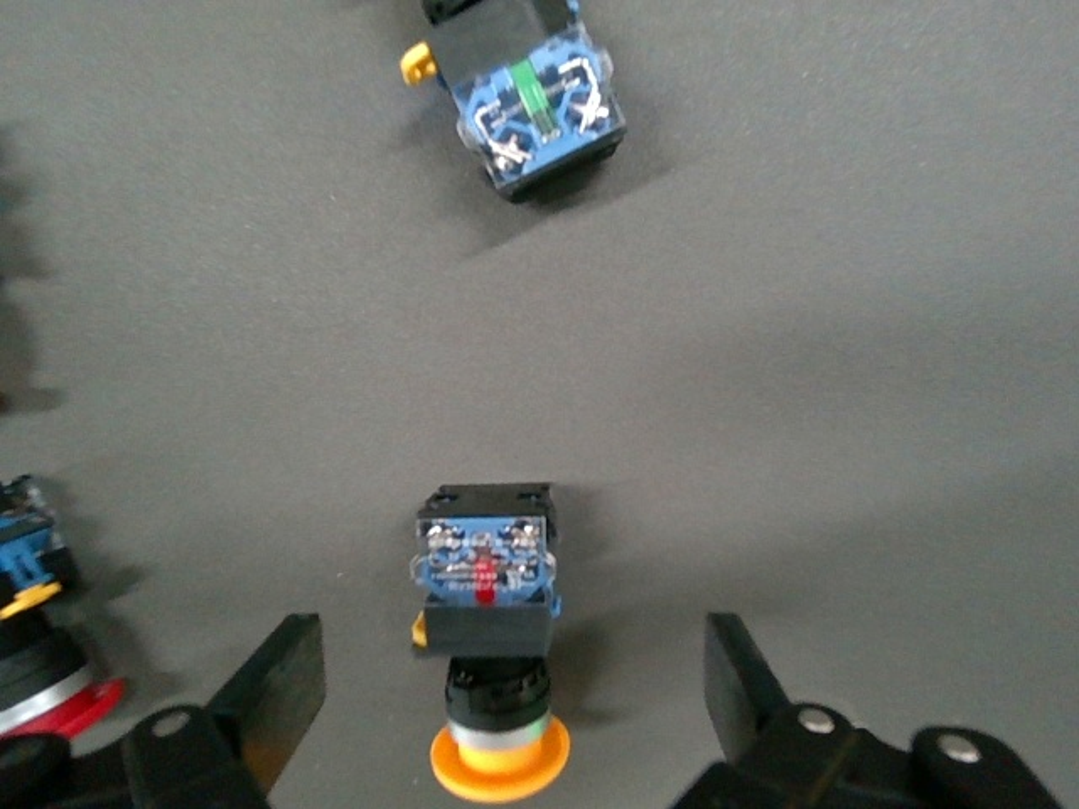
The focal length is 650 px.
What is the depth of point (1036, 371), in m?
0.178
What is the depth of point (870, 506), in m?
0.186
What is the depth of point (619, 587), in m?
0.194
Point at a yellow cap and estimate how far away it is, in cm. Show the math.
Location: (481, 776)
Edges: (433, 769), (567, 757)
Size in pixels = sqrt((567 - 433)**2 + (769 - 757)**2) = 135 px
Actual size ~ 3.7 cm
Distance from the camera = focal length * actual size / size in pixels = 650 * 3.7 / 135 = 17.8 cm
